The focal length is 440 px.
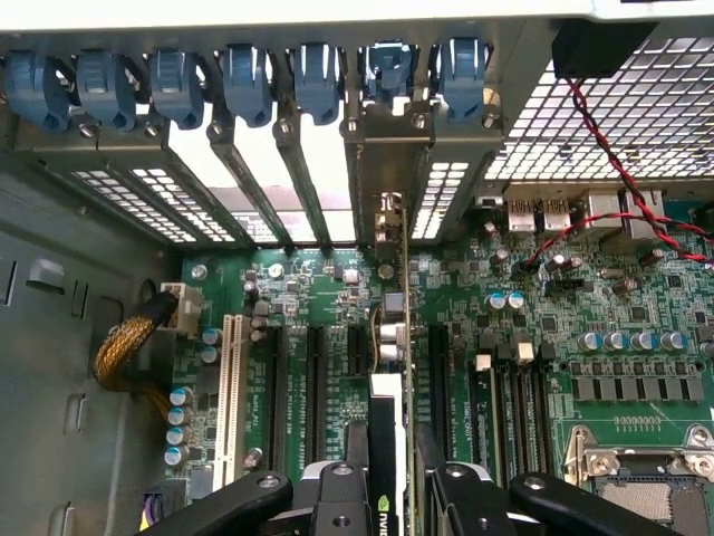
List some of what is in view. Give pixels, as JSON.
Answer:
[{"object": "red-black wire", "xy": [609, 151]}, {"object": "gpu", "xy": [389, 367]}]

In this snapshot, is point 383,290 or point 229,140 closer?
point 229,140

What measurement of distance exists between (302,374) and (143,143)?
133 millimetres

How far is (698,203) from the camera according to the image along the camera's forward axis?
0.225 metres

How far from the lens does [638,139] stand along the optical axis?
168 millimetres

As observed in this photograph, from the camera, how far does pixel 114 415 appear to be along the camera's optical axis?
187 millimetres

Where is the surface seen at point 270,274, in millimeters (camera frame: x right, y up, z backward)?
(-46, 0, -235)

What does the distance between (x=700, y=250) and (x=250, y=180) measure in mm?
232

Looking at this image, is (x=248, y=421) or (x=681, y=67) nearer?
(x=681, y=67)

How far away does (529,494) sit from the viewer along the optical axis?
0.088 m

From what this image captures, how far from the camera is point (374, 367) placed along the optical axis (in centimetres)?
20.8

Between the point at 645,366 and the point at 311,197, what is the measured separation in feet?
0.603

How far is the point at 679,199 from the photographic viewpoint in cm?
22.3

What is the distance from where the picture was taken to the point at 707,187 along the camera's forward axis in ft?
0.684

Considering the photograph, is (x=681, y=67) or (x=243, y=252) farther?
(x=243, y=252)

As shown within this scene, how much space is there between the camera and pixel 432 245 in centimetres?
23.6

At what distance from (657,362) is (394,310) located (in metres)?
0.151

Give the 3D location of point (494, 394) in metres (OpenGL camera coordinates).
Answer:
(0.068, -0.060, -0.215)
